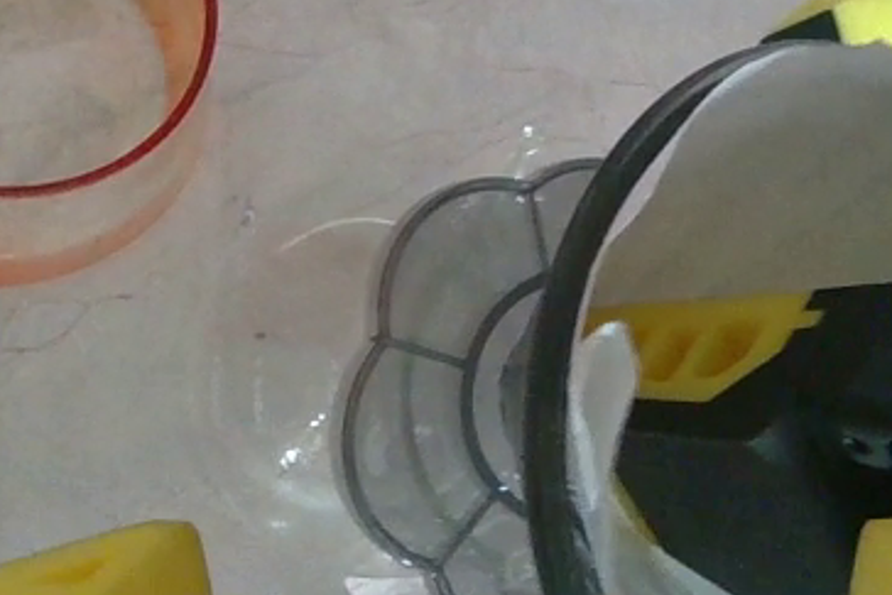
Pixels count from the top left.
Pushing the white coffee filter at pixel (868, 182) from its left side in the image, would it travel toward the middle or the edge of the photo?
the edge
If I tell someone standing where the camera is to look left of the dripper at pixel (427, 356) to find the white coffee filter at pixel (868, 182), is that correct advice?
no
